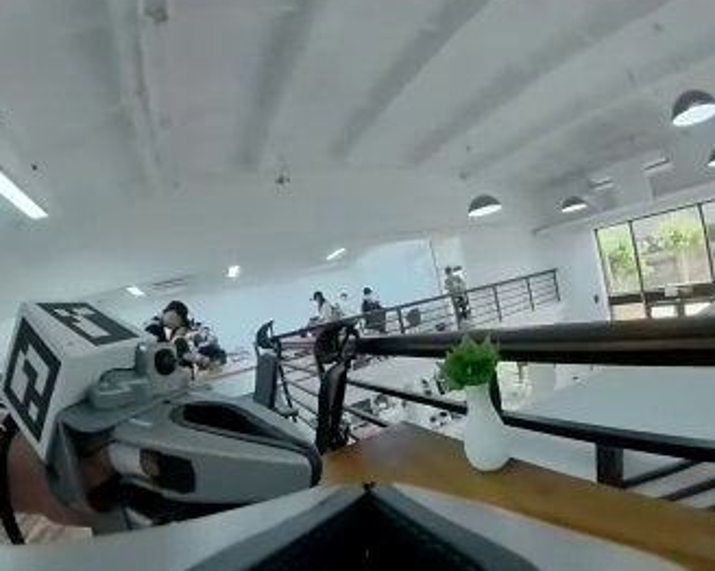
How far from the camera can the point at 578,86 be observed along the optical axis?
3861mm

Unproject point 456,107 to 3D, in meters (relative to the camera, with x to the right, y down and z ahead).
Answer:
(1.432, -2.656, 4.554)

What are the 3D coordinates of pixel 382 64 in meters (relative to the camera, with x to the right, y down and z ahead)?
(0.282, -2.695, 3.690)

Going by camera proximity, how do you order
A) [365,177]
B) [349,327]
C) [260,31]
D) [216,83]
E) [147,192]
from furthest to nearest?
[365,177] → [147,192] → [216,83] → [260,31] → [349,327]

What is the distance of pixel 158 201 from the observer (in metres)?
4.668

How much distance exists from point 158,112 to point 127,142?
2.524ft

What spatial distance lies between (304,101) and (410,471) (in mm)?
4450

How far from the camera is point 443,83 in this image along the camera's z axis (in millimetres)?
4026

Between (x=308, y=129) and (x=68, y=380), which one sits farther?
(x=308, y=129)

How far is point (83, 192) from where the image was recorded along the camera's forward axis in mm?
3969

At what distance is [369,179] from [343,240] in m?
1.233

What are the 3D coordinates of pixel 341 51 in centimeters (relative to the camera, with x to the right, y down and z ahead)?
(-19.5, -261.4, 334.6)

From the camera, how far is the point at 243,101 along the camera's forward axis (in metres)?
3.638

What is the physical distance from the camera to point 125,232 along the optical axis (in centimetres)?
450.2

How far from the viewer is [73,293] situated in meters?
4.212

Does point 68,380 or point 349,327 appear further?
point 349,327

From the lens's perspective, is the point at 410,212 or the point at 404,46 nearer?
the point at 404,46

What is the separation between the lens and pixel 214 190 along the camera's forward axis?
4.993 m

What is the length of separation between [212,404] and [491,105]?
5417mm

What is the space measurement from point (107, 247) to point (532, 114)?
6.817 metres

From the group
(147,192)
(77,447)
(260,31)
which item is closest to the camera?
(77,447)

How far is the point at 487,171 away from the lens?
6168mm

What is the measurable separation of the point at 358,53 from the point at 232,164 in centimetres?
253.2
